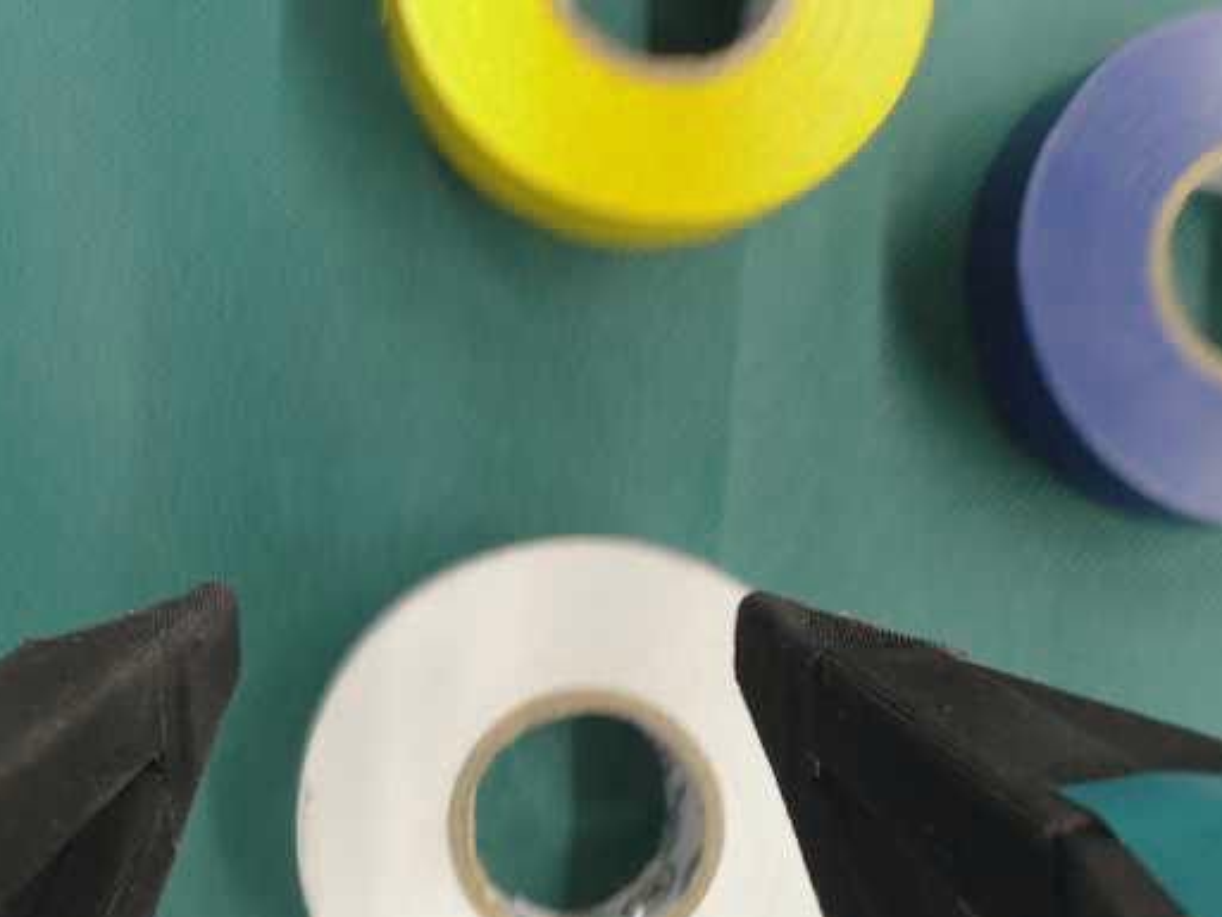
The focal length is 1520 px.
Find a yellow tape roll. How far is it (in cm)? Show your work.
Pixel: (611, 144)
Edge pixels: (427, 122), (880, 122)
Size in the image = 880 − 427 = 453 px
Physical size ≈ 6.1 cm
Depth = focal length × physical size ÷ size in the image = 1520 × 6.1 ÷ 453 = 20.5 cm
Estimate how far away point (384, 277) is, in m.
0.21
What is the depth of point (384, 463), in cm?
21.4
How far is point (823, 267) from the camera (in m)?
0.22
